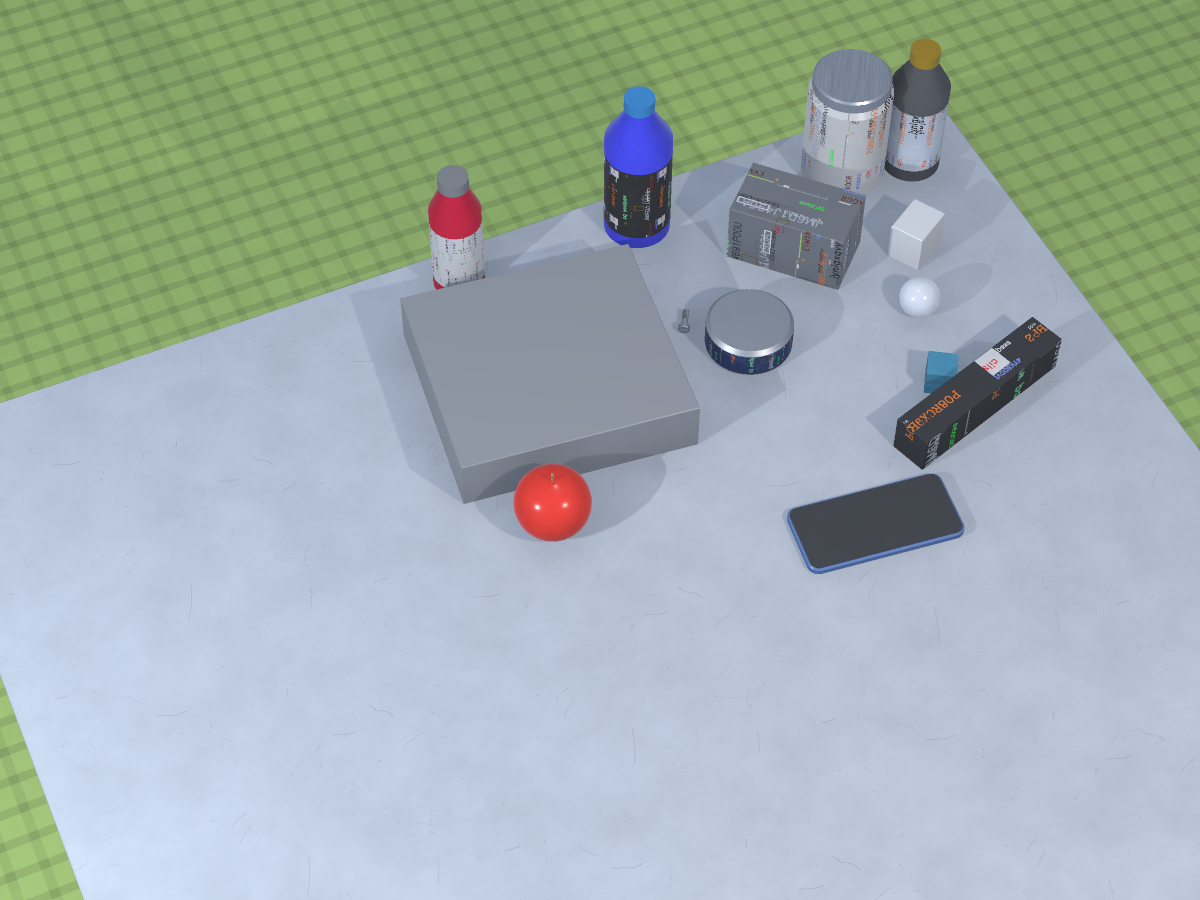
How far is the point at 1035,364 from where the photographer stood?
7.955 feet

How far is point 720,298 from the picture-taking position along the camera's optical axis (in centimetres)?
247.2

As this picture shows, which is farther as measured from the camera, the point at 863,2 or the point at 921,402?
the point at 863,2

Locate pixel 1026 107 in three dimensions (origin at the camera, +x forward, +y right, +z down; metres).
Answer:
(3.613, 0.602, -0.483)

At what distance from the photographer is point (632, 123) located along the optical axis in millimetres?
2444

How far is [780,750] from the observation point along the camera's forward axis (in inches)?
86.95

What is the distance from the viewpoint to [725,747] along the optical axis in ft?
7.251

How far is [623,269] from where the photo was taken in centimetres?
246.4

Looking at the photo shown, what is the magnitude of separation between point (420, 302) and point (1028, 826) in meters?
0.755

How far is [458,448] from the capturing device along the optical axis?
7.656 feet

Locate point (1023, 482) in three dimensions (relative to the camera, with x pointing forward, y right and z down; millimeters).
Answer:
(2382, 394, 30)

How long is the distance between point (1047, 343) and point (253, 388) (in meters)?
0.757

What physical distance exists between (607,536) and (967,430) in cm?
35.8

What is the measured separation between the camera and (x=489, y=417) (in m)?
2.355

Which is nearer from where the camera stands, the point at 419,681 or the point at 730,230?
the point at 419,681

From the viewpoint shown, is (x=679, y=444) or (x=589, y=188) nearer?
(x=679, y=444)

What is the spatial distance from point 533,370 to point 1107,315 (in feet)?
4.064
